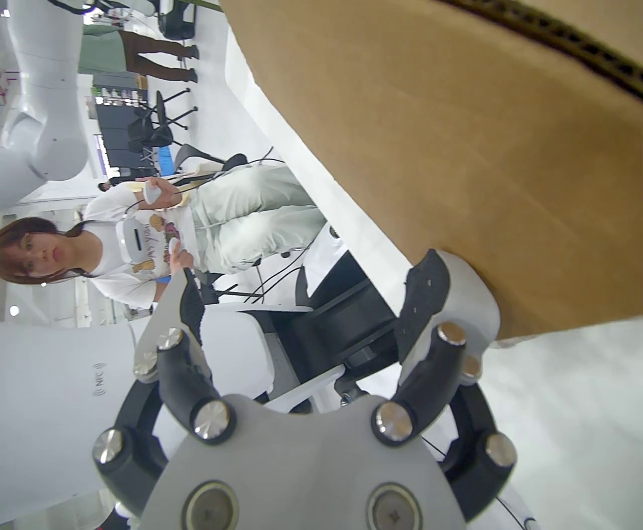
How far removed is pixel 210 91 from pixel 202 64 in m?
0.321

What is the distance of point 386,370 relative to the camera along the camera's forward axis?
2.168 feet

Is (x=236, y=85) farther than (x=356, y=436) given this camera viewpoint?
Yes

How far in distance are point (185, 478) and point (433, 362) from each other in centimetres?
6.7

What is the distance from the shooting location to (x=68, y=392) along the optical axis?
24.6 cm

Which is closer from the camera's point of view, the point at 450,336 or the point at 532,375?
the point at 450,336

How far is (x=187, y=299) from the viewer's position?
0.100 meters

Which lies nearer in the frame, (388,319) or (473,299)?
(473,299)

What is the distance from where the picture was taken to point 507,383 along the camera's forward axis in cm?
19.3

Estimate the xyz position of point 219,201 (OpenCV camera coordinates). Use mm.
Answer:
(-327, -195, 832)

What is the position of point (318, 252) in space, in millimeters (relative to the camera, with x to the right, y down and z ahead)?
(15, -16, 824)

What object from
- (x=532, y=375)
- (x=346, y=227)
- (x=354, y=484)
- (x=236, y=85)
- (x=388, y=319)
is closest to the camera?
(x=354, y=484)

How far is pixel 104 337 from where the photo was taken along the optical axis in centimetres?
30.3

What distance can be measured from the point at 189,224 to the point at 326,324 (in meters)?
0.638

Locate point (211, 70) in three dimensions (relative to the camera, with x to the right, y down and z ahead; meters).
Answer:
(-0.929, -1.718, 2.102)

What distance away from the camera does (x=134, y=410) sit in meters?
0.068

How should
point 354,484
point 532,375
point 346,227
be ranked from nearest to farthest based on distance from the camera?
point 354,484 → point 532,375 → point 346,227

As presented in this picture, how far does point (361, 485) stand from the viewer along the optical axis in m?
0.049

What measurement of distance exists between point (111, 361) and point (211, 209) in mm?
662

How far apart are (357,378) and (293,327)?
24.1cm

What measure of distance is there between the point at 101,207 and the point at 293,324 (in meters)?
0.813

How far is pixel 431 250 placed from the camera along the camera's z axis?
0.102 metres

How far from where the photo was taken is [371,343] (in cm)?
68.3
